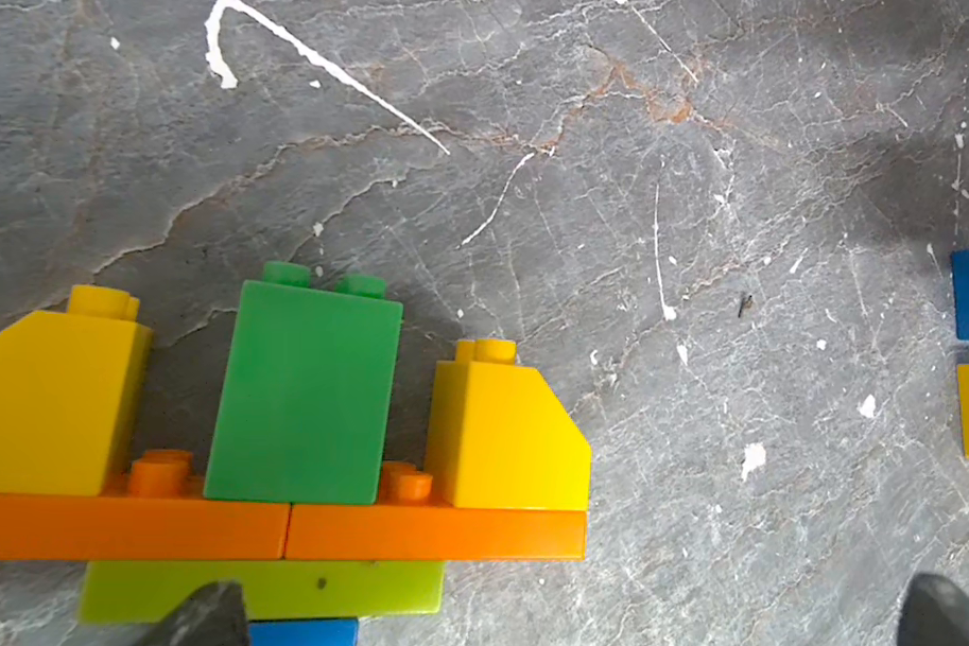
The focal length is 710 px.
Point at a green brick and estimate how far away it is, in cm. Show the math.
Location: (301, 420)
Edges: (226, 377), (390, 401)
Apparent size = sqrt((390 - 226)^2 + (401 - 377)^2) = 166 px
Real size: about 3.1 cm
Depth = focal length * real size / apparent size = 710 * 3.1 / 166 = 13.3 cm
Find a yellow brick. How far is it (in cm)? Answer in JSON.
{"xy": [18, 420], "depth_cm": 11.9}
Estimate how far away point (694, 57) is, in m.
0.233
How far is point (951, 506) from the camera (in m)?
0.250
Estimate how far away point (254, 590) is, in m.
0.130
